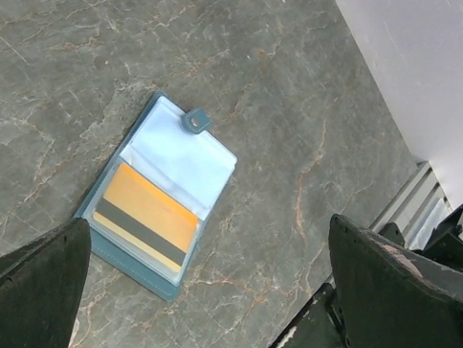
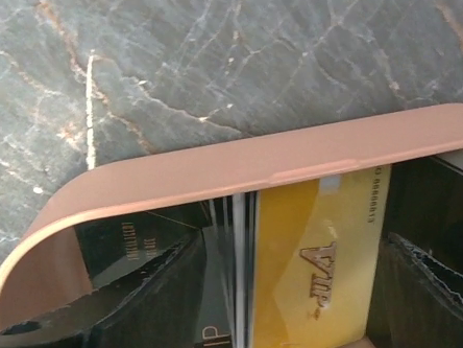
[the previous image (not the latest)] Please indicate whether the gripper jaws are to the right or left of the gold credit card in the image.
right

